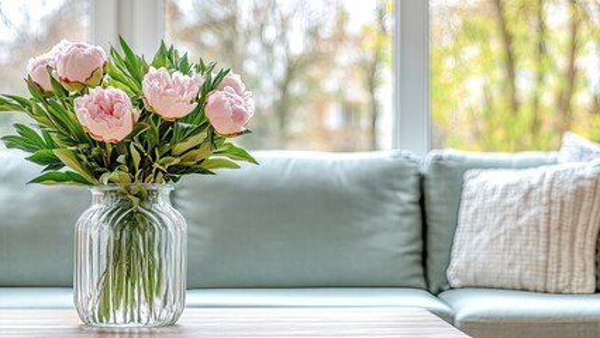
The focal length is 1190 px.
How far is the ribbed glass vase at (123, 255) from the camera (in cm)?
182.9
